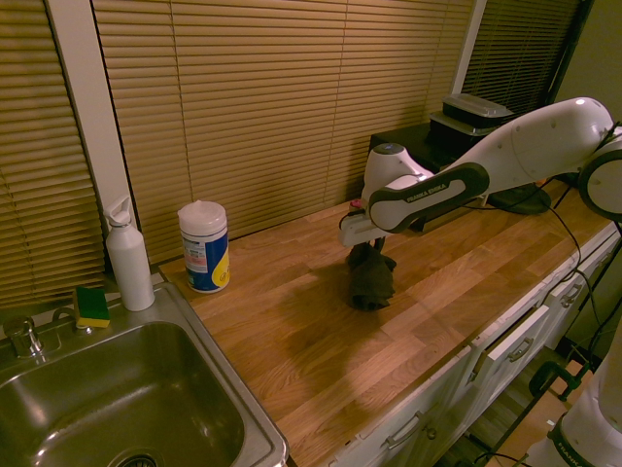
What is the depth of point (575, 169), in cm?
58.3
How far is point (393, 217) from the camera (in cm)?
75.5
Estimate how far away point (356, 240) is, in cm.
96.0
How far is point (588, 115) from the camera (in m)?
0.54
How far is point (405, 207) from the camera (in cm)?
73.5
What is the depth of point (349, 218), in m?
0.92
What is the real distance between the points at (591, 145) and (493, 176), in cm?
13.4
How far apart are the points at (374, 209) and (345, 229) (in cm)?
15.8
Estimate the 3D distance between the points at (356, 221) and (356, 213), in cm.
1.9
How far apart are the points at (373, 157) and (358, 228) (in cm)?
18.3
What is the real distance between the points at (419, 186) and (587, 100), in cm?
26.9
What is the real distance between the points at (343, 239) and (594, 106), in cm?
54.3
